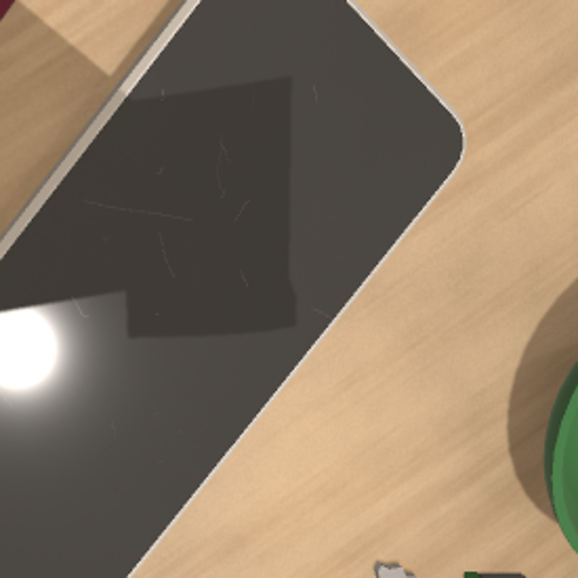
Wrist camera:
Straight-line distance, the phone @ x=156, y=286 to pixel x=476, y=465: 11.2cm.
Of the pair pixel x=95, y=5 and pixel x=442, y=352, the one farther out is pixel x=442, y=352.
The phone @ x=156, y=286 appears at a camera distance of 22.1cm.
Pixel x=530, y=362 sits deeper in the scene than pixel x=394, y=59, by 4.4cm.
The z-distance from the camera to pixel x=524, y=257 is 26.9cm.
The actual distance between pixel x=478, y=463 and pixel x=530, y=362 is close to 3.1cm.
